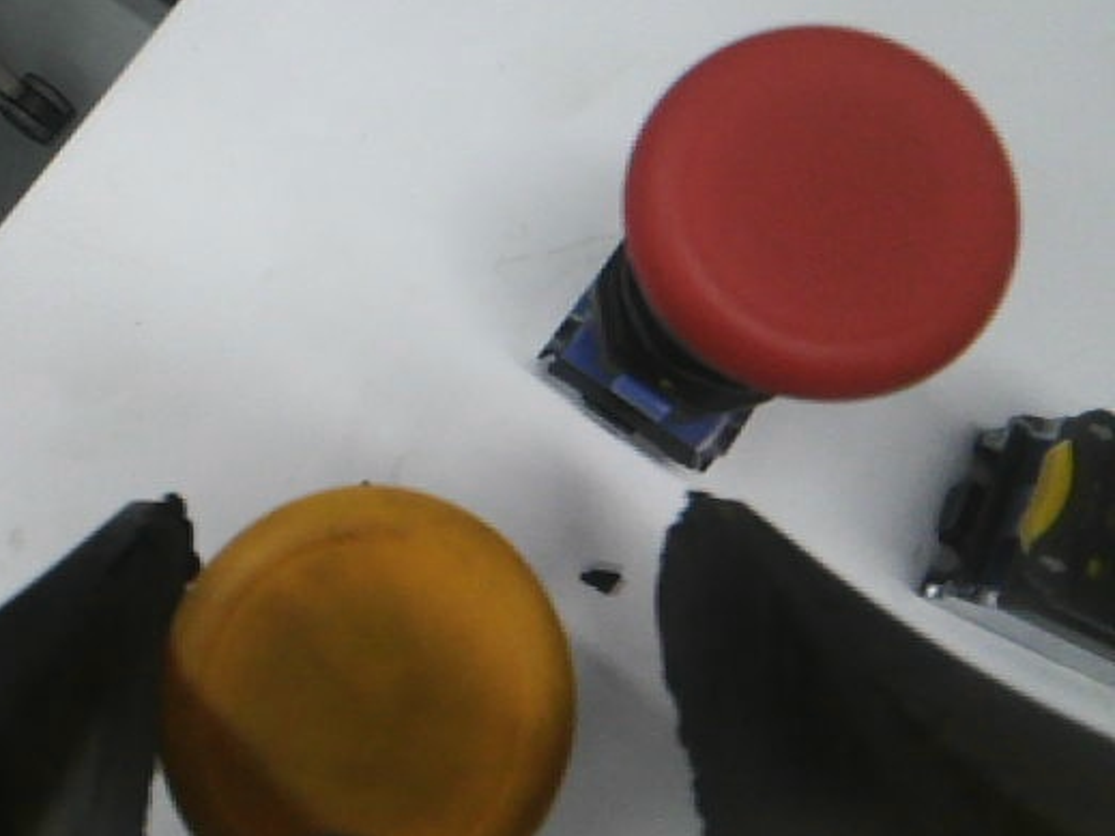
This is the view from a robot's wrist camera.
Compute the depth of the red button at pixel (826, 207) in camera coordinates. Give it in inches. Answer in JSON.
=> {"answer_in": 4}
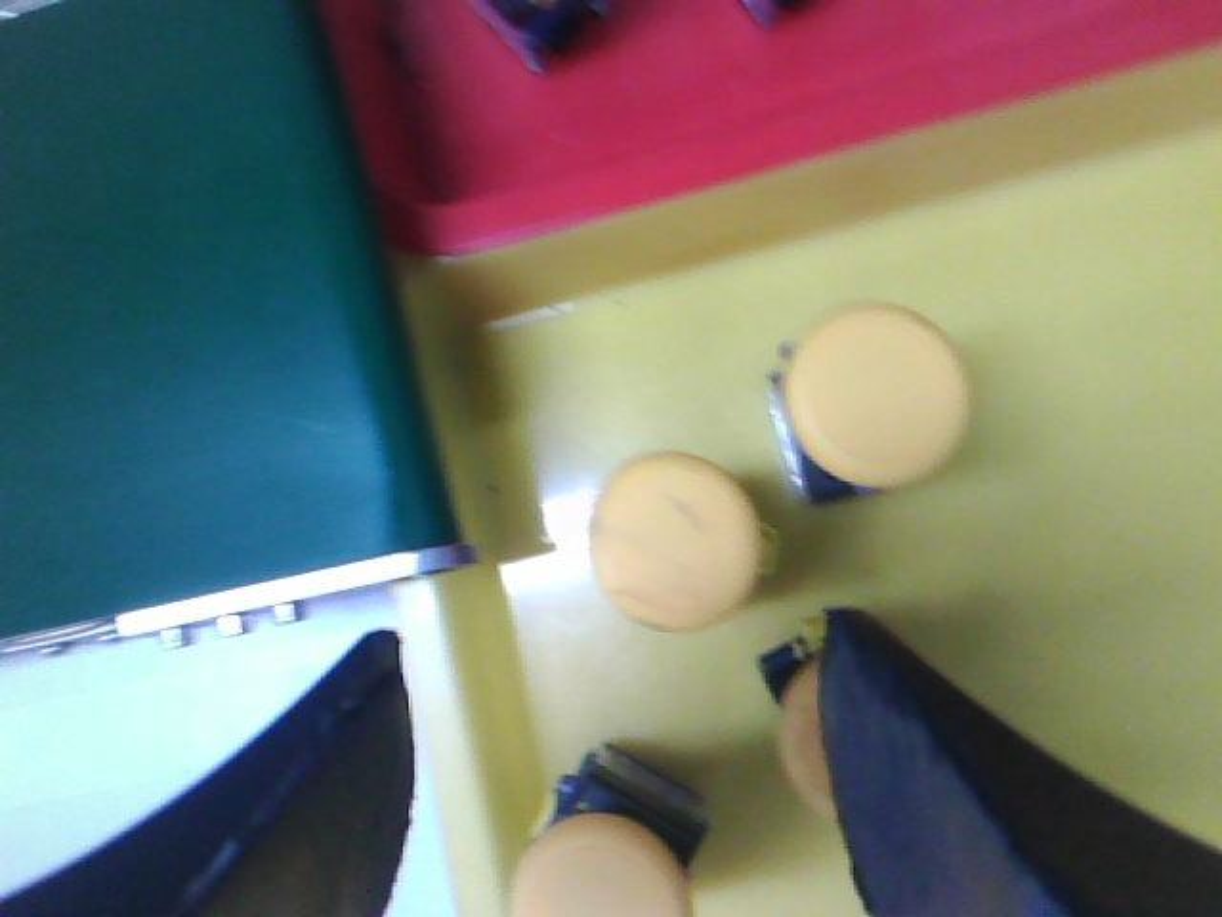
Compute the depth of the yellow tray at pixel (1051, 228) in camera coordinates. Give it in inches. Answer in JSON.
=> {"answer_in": 11}
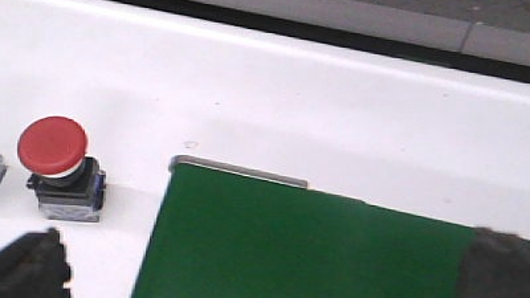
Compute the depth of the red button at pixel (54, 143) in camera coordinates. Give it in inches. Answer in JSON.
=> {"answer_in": 14}
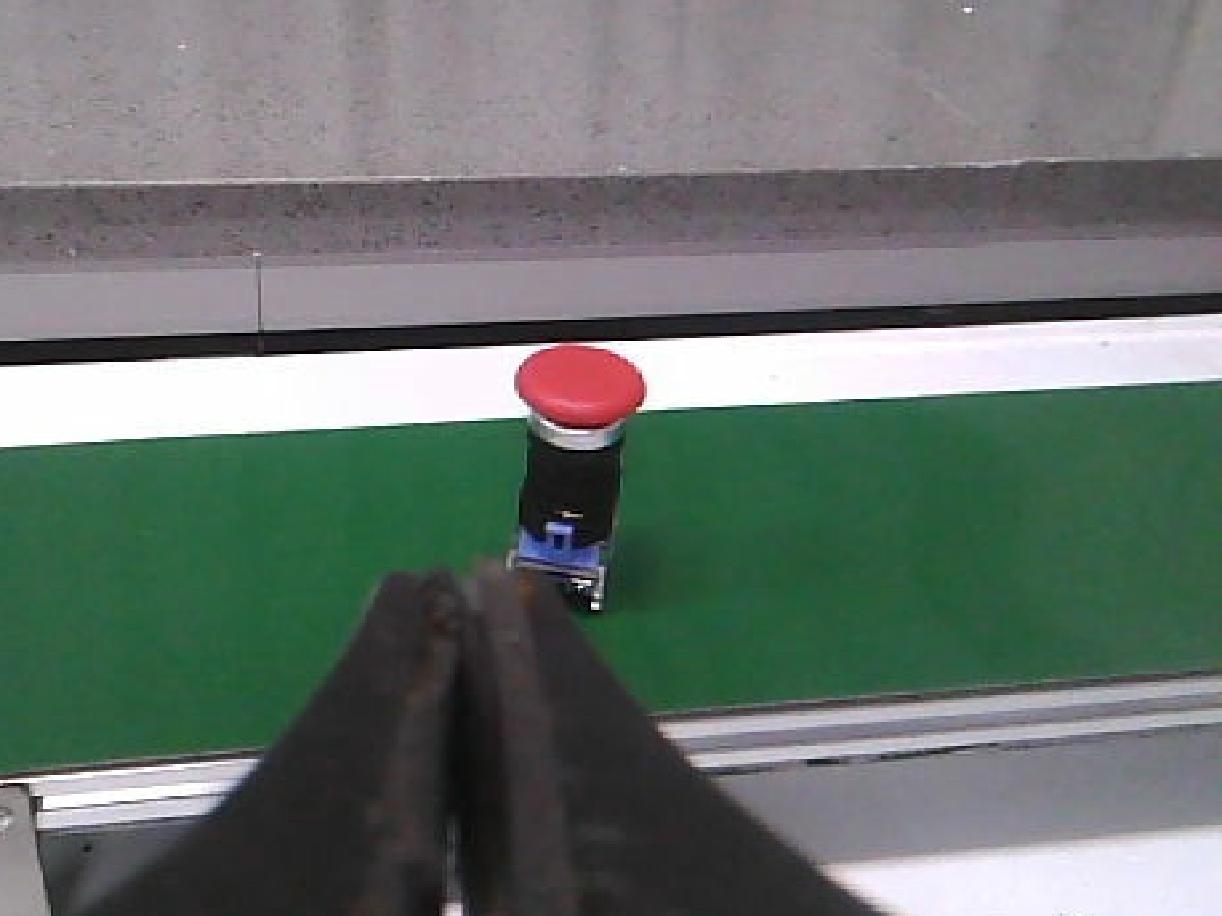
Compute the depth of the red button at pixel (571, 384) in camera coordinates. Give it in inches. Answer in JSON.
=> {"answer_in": 14}
